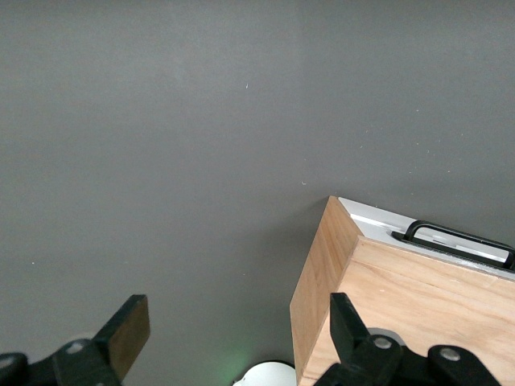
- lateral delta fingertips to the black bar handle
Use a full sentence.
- I need to move sideways to line up with the black bar handle, and the move is 0.232 m to the right.
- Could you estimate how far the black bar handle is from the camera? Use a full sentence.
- The black bar handle has a depth from the camera of 0.439 m.
